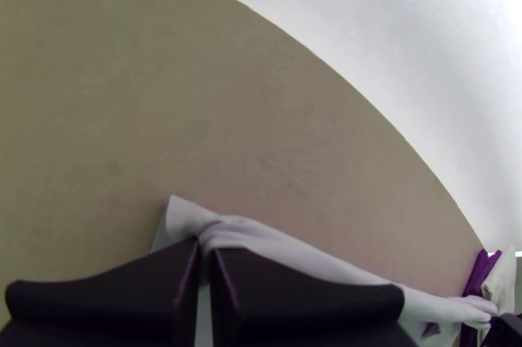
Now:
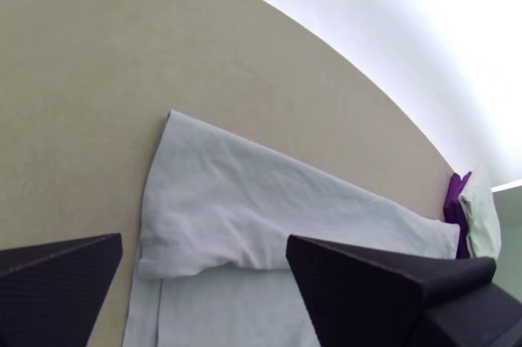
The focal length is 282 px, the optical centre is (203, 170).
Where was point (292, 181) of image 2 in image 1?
hidden
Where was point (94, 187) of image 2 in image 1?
hidden
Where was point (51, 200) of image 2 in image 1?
hidden
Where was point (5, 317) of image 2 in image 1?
on the gripper
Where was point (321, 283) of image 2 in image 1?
on the gripper
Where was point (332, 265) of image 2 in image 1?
on the gripper
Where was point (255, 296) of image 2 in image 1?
out of view
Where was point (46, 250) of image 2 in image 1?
on the gripper
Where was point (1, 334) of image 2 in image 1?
on the gripper
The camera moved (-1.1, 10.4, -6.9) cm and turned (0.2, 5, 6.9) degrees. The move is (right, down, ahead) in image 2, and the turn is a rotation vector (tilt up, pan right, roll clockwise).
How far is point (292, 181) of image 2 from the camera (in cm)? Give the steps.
Match in image 1: hidden, so can't triangulate
Depth by eye ≈ 28.2 cm
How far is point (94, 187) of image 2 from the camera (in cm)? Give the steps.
Match in image 1: hidden, so can't triangulate
Depth by eye ≈ 20.5 cm
